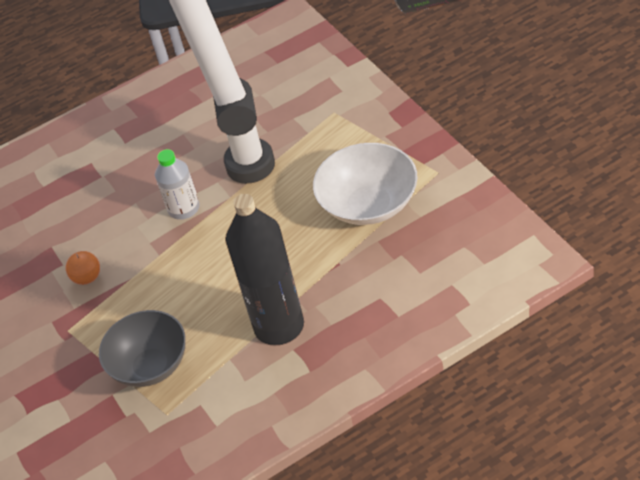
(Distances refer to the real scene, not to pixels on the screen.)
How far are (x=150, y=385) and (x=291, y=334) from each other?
0.803 ft

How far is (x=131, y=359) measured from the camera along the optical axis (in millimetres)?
2075

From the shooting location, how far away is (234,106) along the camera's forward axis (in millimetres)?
2167

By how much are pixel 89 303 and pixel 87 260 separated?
2.99 inches

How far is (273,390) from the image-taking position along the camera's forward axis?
2.00 metres

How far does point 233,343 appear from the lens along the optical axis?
6.797 ft

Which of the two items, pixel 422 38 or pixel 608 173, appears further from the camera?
pixel 422 38

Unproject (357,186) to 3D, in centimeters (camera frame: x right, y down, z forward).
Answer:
(6.8, -9.8, 225.7)

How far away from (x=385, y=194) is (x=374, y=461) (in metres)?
0.86

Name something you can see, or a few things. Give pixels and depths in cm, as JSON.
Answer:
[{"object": "bottle", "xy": [264, 274], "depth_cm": 191.5}]

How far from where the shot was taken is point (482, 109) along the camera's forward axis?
3.56m

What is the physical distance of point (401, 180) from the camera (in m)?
2.23

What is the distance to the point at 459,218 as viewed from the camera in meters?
2.18

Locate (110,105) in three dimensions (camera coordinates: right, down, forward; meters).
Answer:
(-0.426, -0.273, 2.511)

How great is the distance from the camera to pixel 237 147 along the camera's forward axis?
2.26 metres

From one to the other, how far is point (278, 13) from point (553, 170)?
107.5cm

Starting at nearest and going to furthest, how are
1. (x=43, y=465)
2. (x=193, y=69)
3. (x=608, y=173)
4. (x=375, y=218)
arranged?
(x=43, y=465) → (x=375, y=218) → (x=193, y=69) → (x=608, y=173)

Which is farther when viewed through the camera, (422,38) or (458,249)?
(422,38)
